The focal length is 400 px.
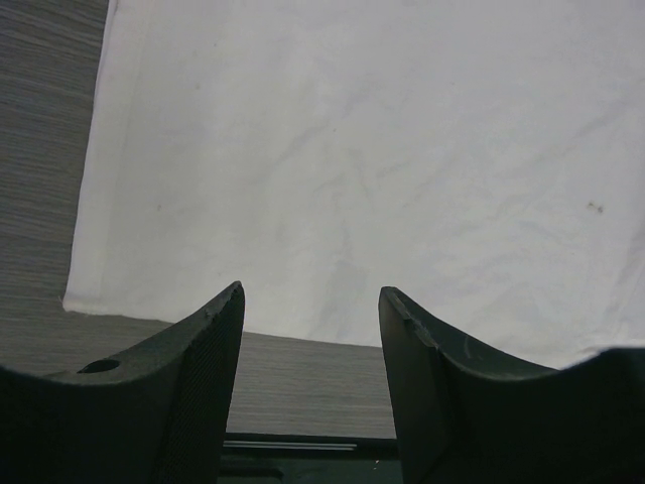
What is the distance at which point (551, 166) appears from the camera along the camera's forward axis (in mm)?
346

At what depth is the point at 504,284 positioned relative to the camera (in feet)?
1.158

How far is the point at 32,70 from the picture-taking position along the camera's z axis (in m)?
0.246

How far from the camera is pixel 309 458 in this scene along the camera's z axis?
33.4cm

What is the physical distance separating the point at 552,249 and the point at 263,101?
286 mm

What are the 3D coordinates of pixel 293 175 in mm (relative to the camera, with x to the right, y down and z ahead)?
(-22, -51, 295)

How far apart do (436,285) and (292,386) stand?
0.480 feet

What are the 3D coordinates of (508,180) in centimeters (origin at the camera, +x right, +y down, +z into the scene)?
(15.9, -5.4, 33.8)

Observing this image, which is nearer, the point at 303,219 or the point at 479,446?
the point at 479,446

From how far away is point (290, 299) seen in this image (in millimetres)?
308

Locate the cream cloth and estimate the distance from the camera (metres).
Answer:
(363,171), 0.307 metres

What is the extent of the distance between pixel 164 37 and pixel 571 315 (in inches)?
16.46

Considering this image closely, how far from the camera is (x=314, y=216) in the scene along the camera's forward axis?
303mm

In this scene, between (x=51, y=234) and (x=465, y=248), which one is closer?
(x=51, y=234)

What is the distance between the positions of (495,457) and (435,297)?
0.286 meters

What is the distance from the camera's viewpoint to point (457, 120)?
318mm

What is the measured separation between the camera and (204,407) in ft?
0.307

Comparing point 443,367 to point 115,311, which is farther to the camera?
point 115,311
